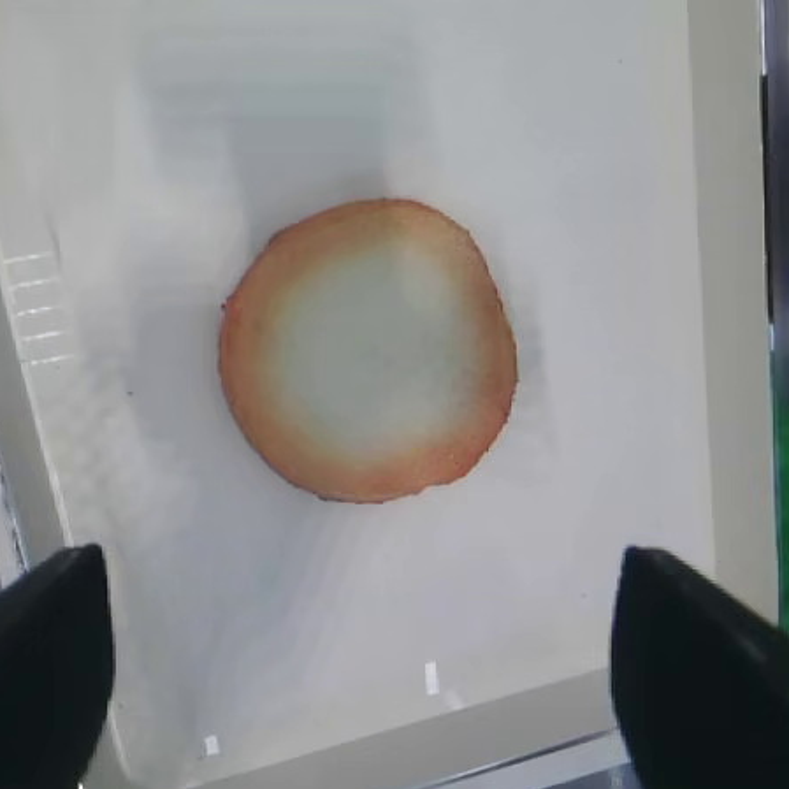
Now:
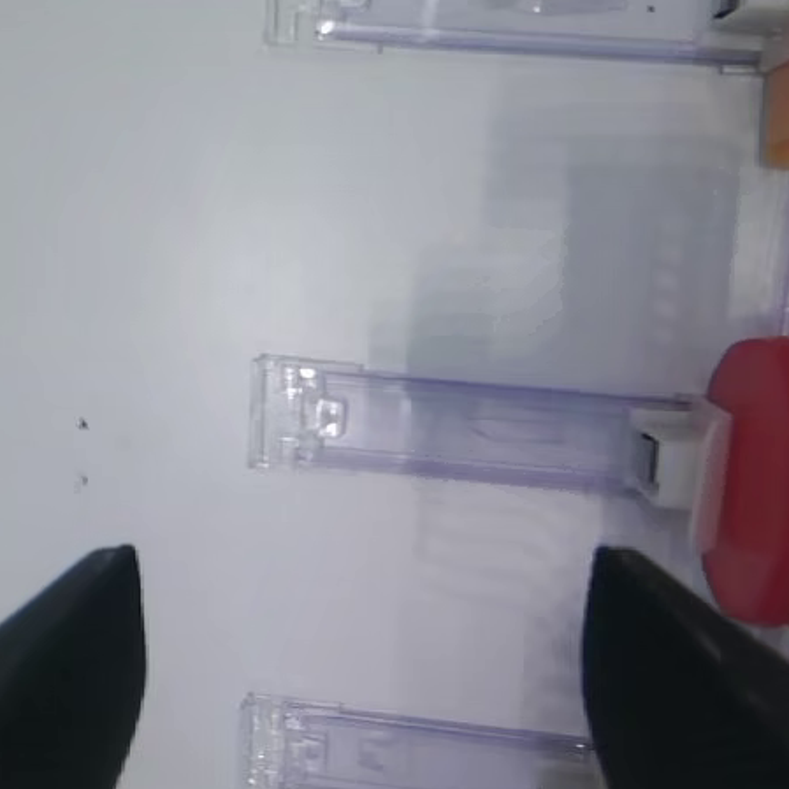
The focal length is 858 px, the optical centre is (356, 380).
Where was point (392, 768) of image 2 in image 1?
out of view
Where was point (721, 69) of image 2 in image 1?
out of view
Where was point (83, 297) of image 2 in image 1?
out of view
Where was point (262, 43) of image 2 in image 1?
out of view
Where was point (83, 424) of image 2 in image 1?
out of view
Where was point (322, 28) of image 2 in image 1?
out of view
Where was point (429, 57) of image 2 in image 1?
out of view
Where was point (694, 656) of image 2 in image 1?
on the gripper
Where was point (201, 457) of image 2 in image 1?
out of view
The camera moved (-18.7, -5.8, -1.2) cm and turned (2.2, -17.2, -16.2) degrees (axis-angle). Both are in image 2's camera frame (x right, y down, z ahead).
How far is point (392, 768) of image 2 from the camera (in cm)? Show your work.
In image 1: out of view, so can't triangulate
Depth ≈ 32.2 cm
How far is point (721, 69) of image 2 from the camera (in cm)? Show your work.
In image 1: out of view, so can't triangulate
Depth ≈ 27.1 cm
